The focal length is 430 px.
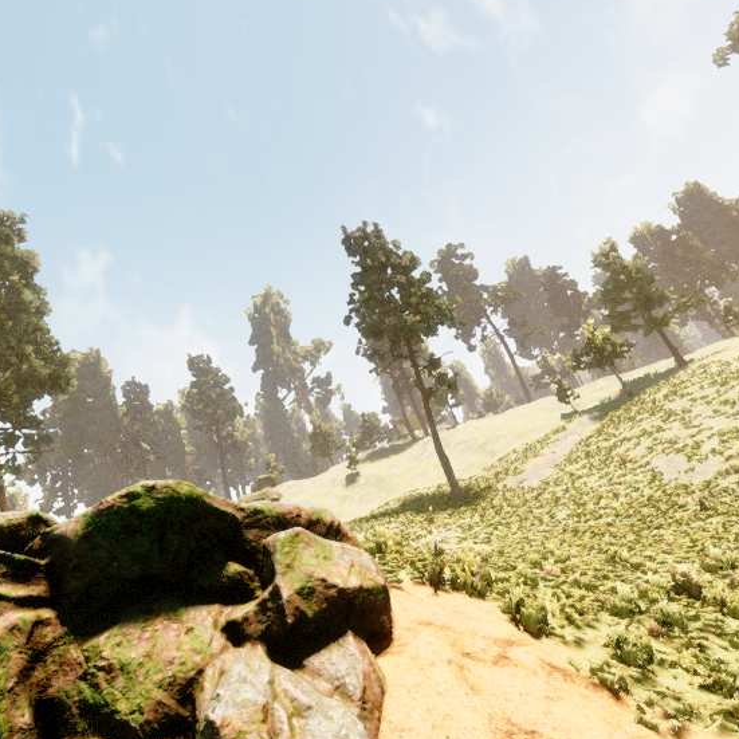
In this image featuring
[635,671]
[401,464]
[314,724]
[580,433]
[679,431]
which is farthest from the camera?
[401,464]

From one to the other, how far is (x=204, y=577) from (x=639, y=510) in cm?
1927

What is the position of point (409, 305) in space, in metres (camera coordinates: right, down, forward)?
(3.03, -4.91, 32.93)

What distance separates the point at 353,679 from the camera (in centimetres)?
454

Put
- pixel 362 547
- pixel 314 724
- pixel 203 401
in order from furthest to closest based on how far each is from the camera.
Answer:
pixel 203 401, pixel 362 547, pixel 314 724

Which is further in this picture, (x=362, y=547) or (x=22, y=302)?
(x=22, y=302)

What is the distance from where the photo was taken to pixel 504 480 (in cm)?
3067

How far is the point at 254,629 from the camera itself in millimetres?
4903

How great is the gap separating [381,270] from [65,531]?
3292 centimetres

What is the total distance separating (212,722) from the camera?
3638mm

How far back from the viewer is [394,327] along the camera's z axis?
111 ft

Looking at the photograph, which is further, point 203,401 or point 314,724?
point 203,401

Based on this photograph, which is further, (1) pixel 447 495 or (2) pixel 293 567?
(1) pixel 447 495

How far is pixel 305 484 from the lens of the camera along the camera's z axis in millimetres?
59065

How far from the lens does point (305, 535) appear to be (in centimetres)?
571

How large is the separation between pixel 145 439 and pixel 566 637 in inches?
3364

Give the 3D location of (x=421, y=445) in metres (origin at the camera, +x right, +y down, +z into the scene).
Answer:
(6.61, 9.82, 55.21)

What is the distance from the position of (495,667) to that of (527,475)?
2579cm

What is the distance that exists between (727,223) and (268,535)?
87512 mm

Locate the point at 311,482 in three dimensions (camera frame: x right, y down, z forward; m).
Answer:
(-8.20, 15.89, 60.21)

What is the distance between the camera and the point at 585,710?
5073 mm

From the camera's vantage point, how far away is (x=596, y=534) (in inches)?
668

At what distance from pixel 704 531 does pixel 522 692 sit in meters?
12.8
